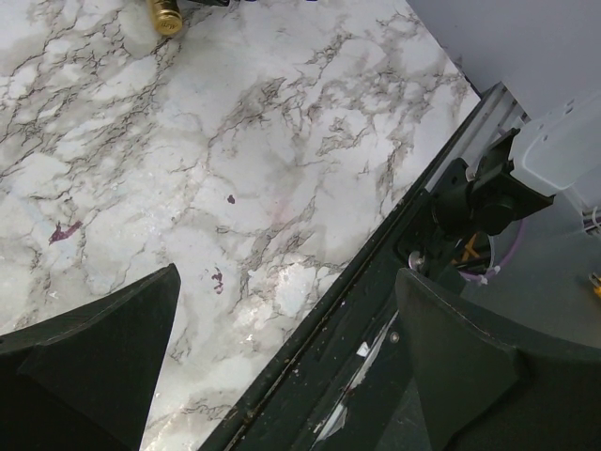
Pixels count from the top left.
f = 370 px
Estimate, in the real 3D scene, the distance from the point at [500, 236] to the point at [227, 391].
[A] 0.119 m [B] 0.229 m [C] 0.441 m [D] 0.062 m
[C] 0.441 m
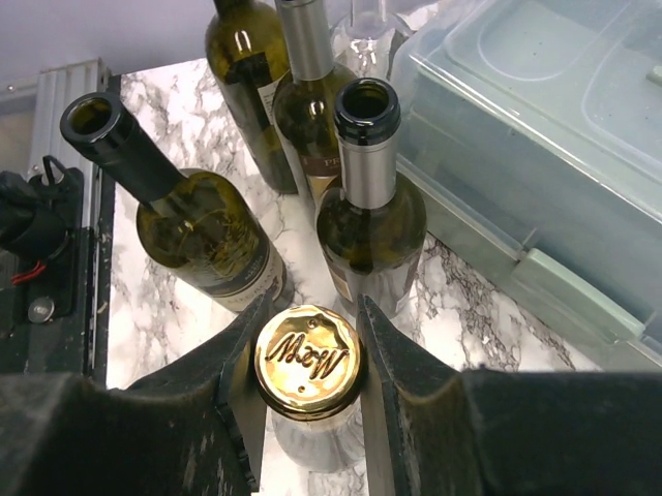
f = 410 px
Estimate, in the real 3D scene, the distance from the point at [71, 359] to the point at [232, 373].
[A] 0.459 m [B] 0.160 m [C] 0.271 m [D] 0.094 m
[A] 0.459 m
